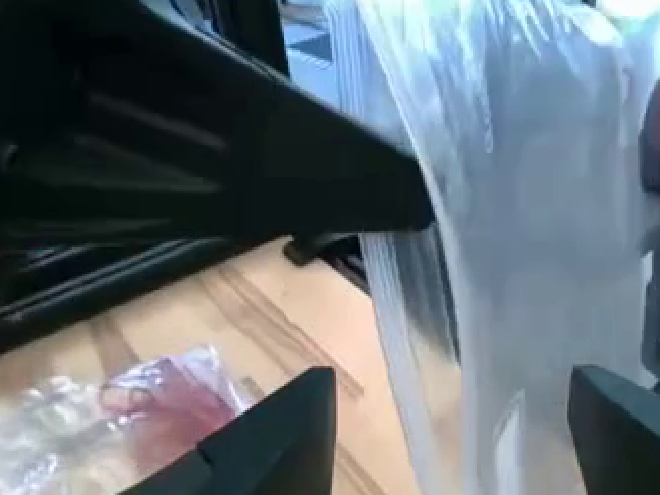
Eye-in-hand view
(1) Check: the spot at pixel [238, 7] nearer than 800 millimeters to camera?
Solution: Yes.
(2) What is the distance between the camera and the spot at pixel [33, 29] (mm)? Digits only.
Solution: 103
(3) Is the filled bag @ [55, 431] nearer than 200 millimeters to the camera or not?
Solution: No.
